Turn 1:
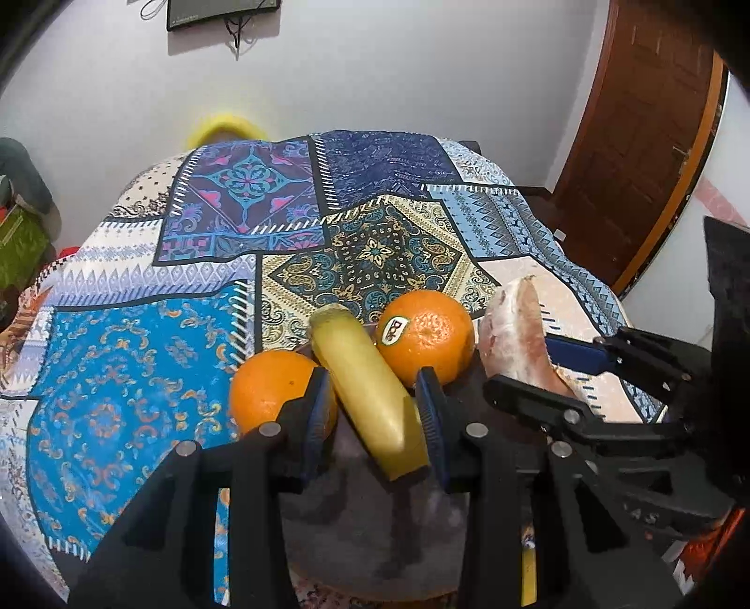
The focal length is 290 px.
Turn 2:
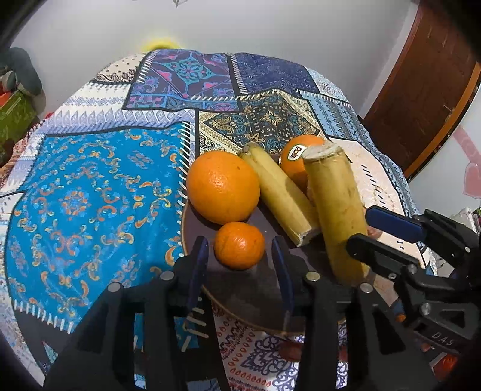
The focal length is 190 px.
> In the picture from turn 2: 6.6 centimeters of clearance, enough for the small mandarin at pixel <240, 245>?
Yes.
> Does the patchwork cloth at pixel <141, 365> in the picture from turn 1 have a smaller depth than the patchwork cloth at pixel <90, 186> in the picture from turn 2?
No.
